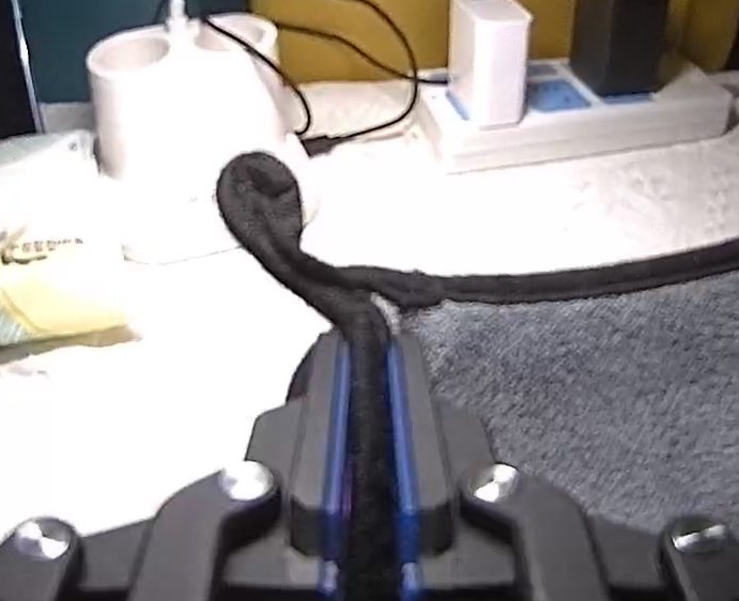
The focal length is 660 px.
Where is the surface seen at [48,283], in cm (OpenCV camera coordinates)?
(-11.5, -0.3, 21.7)

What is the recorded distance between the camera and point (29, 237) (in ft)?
0.738

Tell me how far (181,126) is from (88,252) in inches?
3.17

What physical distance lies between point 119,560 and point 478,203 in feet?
0.819

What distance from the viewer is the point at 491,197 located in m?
0.302

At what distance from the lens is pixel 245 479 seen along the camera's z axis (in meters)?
0.083

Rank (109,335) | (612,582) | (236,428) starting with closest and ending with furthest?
(612,582) < (236,428) < (109,335)

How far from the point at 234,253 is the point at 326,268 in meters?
0.154

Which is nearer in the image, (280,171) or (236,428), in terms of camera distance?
(280,171)

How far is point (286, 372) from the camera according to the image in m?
0.231

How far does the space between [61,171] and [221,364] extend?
11.3 centimetres

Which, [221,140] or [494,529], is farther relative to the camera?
[221,140]

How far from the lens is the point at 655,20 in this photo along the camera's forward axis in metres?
0.297

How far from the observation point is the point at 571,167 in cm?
32.1

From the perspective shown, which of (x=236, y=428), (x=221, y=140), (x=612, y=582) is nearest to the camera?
(x=612, y=582)

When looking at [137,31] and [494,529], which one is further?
[137,31]

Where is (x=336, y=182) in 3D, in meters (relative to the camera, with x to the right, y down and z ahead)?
(-0.016, -0.056, 0.310)

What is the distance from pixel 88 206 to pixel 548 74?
254 millimetres

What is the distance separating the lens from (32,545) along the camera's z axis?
2.74 inches

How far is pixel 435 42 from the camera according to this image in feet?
1.177

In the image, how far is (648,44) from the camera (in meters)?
0.307

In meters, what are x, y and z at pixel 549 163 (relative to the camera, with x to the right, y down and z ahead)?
(0.092, -0.069, 0.322)

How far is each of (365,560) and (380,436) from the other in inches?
0.86
